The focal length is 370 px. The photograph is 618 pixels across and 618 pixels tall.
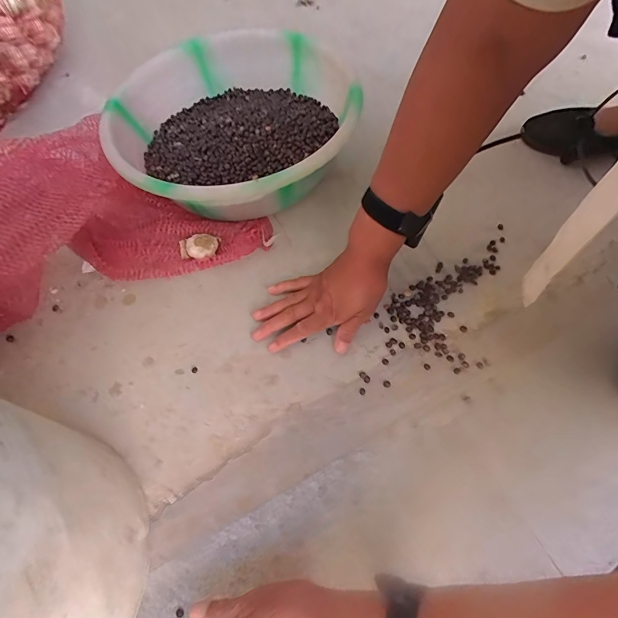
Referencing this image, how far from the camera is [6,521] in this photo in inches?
7.90

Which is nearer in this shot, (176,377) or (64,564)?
(64,564)

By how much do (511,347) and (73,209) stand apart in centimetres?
53.1

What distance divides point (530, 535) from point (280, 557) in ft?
0.780

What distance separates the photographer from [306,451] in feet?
1.319

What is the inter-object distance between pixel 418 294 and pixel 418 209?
0.132 meters

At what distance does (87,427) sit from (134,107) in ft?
1.452

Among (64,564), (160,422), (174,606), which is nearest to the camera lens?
(64,564)

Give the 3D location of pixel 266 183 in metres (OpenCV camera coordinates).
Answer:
(-0.050, -0.148, 0.442)

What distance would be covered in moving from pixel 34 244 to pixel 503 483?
1.775ft

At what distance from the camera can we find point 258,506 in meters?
0.379

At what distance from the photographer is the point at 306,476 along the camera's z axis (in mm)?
390

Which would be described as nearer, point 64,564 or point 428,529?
point 64,564

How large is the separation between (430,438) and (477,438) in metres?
0.050

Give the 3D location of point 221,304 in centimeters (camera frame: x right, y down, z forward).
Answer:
(-11.6, -0.6, 49.5)

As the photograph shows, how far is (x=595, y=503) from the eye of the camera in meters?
0.364

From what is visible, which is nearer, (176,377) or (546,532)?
(546,532)

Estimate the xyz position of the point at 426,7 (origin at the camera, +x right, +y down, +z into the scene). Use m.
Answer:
(0.232, -0.599, 0.742)

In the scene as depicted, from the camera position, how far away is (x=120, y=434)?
421 mm

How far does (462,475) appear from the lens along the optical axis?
0.380 m

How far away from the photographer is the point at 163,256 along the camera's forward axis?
0.511 meters

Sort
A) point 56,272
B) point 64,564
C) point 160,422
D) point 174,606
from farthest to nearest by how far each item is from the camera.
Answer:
1. point 56,272
2. point 160,422
3. point 174,606
4. point 64,564

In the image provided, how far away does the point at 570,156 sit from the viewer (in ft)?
1.768
